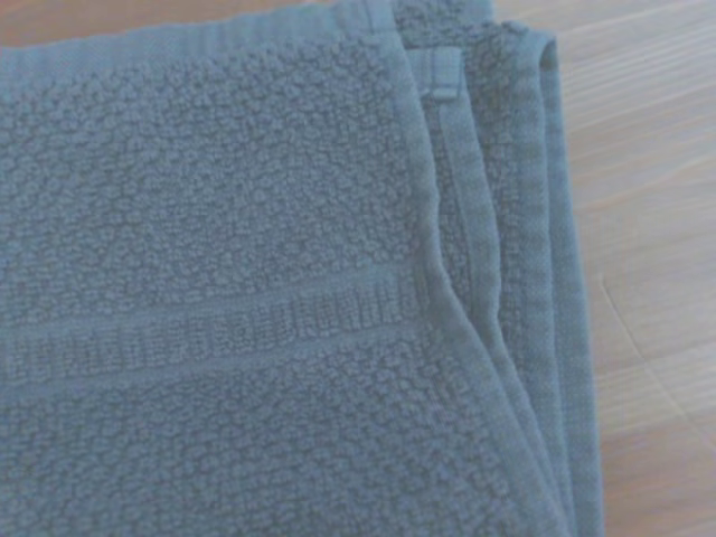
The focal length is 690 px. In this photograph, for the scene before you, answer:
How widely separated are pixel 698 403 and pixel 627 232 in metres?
0.051

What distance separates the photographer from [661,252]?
198 mm

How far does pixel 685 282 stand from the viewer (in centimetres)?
19.7

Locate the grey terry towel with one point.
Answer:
(225,281)

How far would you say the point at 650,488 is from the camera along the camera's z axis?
0.190 metres

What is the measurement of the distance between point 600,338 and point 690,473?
4.3cm

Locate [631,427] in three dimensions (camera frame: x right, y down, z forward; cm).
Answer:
(7.6, 4.3, 19.2)

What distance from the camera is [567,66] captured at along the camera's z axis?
0.209 m

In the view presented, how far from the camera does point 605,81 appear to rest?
0.208 m

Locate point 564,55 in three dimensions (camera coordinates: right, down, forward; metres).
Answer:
(0.063, -0.066, 0.210)

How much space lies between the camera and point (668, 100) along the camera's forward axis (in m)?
0.206

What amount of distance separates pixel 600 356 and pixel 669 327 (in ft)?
0.068

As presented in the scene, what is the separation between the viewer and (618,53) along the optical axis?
8.23 inches

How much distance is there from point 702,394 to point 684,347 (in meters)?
0.014

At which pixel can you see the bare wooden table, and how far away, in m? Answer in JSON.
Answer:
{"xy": [660, 224], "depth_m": 0.200}

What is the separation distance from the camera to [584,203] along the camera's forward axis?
20.2 centimetres
